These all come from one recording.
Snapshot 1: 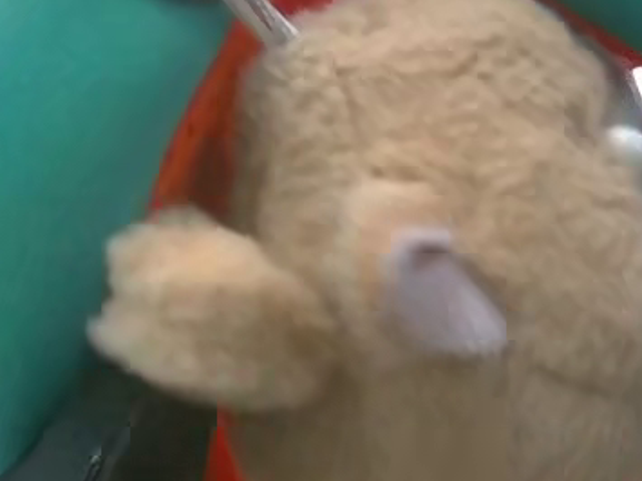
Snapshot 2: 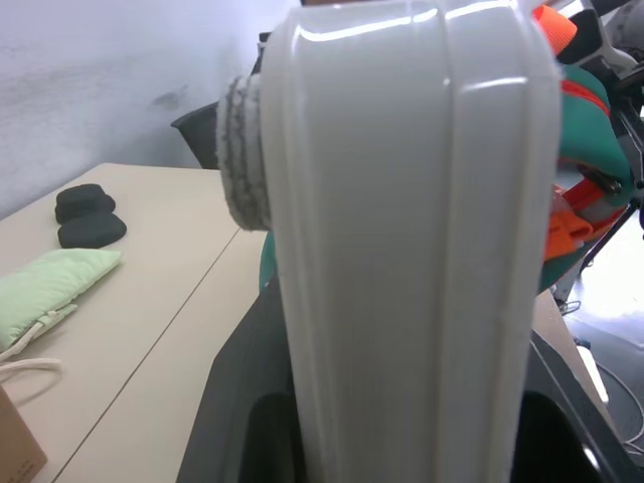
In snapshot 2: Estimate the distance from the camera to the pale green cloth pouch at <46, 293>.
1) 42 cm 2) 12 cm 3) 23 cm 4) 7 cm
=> 1
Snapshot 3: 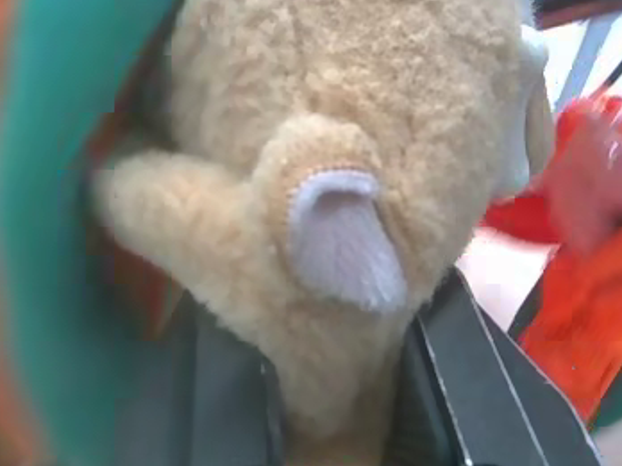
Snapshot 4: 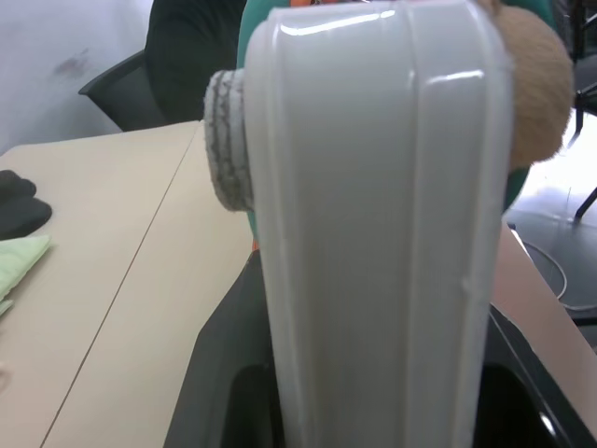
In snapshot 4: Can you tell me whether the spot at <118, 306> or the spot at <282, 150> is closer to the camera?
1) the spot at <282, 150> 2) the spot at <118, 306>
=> 1
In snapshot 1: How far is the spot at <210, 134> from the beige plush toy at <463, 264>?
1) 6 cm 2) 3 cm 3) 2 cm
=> 2
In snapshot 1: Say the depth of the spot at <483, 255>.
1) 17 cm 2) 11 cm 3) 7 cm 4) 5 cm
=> 3
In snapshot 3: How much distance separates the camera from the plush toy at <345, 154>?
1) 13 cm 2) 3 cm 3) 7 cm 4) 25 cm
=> 3
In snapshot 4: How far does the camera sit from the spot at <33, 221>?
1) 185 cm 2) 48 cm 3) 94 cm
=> 2
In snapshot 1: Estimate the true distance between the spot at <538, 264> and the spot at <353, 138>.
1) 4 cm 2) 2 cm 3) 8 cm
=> 2
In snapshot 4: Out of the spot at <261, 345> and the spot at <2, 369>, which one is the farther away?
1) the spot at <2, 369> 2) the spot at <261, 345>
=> 1
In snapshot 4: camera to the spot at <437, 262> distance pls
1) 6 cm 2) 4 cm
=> 1
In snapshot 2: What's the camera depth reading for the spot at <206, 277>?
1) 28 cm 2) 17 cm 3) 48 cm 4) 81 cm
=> 3
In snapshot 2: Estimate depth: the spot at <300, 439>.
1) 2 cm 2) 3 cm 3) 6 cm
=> 3
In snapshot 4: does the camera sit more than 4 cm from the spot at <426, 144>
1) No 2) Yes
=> 2
